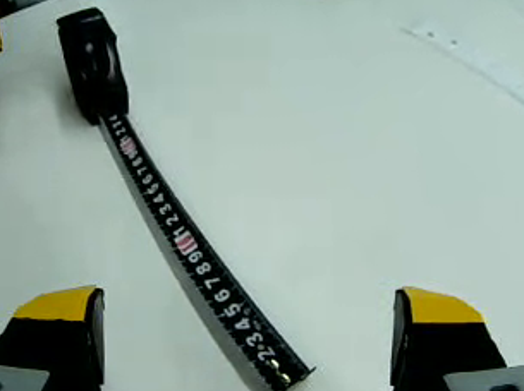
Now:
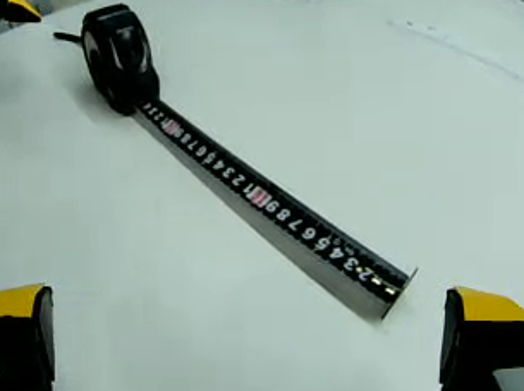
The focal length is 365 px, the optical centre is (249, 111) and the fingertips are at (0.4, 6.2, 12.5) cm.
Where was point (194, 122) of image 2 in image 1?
[147, 145]
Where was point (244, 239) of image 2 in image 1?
[168, 280]
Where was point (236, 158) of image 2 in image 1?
[173, 195]
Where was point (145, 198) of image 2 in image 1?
[86, 219]
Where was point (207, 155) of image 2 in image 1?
[151, 184]
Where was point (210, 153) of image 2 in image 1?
[154, 183]
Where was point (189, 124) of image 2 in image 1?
[143, 147]
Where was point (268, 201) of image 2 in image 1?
[193, 250]
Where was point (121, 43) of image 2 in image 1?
[84, 54]
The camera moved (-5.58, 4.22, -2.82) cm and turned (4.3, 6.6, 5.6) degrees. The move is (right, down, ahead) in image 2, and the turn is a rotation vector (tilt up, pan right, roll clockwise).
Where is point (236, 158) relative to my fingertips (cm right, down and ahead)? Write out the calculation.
Match in image 1: (173, 195)
Lens distortion: small
Corrected for the turn = (173, 195) rotated by (-4.3, -6.6, -5.6) degrees = (136, 237)
Parallax in x = 136 - 236 = -100 px
Pixels from centre = 136 - 249 = -113 px
Depth = (focal length · move right - pixels from centre · move ahead) / parallax = (365 · (-5.58) - (-113) · (-2.82)) / (-100) = (-2036.7 - 318.66) / (-100) = -2355.36 / (-100) = 23.6 cm
Right of the camera = (x - centre x) · depth / focal length = (236 - 249) · 23.6 / 365 = -0.8 cm
Down from the camera = (y - centre y) · depth / focal length = (158 - 111) · 23.6 / 365 = 3.0 cm
From the fingertips = (right, down, depth) - fingertips = (-0.8, 3.0, 23.6) - (0.4, 6.2, 12.5) = (-1.2, -3.2, 11.1) cm
Would the fingertips close on that exact spot? no
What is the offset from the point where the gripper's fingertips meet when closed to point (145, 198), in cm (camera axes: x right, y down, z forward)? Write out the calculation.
Match in image 1: (86, 219)
Lens distortion: too large to triangulate
Depth by eye ≈ 22.6 cm
Right of the camera ≈ -6.8 cm
Down from the camera ≈ 5.6 cm
From the fingertips = (right, down, depth) - fingertips = (-6.8, 5.6, 22.6) - (0.4, 6.2, 12.5) = (-7.2, -0.6, 10.1) cm
Would the fingertips close on that exact spot? no
